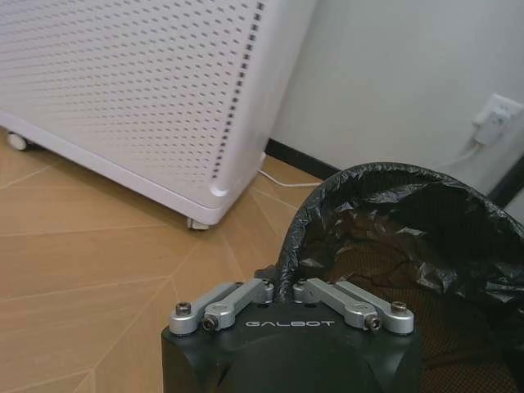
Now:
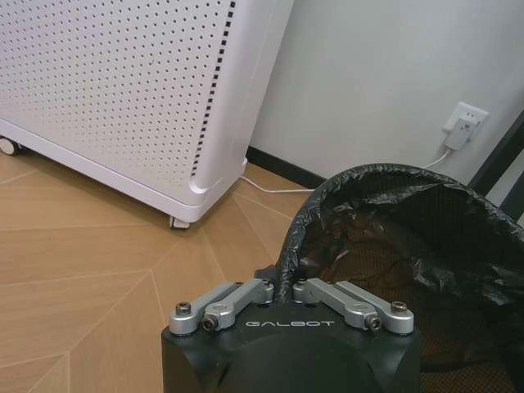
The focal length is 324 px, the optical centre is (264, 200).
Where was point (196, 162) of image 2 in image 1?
[217, 164]
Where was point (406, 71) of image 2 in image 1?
[436, 60]
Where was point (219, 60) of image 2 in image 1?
[245, 56]
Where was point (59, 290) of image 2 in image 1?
[79, 300]
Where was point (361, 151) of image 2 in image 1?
[383, 144]
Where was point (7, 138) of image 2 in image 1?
[18, 134]
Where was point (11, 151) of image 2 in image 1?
[23, 147]
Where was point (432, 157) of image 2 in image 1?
[459, 153]
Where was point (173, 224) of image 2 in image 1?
[192, 226]
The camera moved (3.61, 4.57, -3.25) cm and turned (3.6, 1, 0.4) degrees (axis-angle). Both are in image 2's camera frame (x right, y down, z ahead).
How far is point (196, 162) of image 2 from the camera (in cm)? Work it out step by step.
Match in image 1: (217, 164)
Lens distortion: small
With the camera's turn undone = (217, 164) rotated by (-3.6, -1, -0.4) degrees = (211, 185)
Parallax in y = 185 - 162 = 23 px
Pixels from centre = 185 - 200 = -15 px
Depth = (focal length × move down - pixels from centre × move ahead) / parallax = (324 × 4.57 - (-15) × (-3.25)) / 23 = (1480.68 - 48.75) / 23 = 1431.93 / 23 = 62.3 cm
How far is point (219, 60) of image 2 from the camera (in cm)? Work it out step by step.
Match in image 1: (245, 56)
Lens distortion: small
With the camera's turn undone = (245, 56) rotated by (-3.6, -1, -0.4) degrees = (239, 80)
Parallax in x = 239 - 219 = 20 px
Pixels from centre = 239 - 264 = -25 px
Depth = (focal length × move right - pixels from centre × move ahead) / parallax = (324 × 3.61 - (-25) × (-3.25)) / 20 = (1169.64 - 81.25) / 20 = 1088.39 / 20 = 54.4 cm
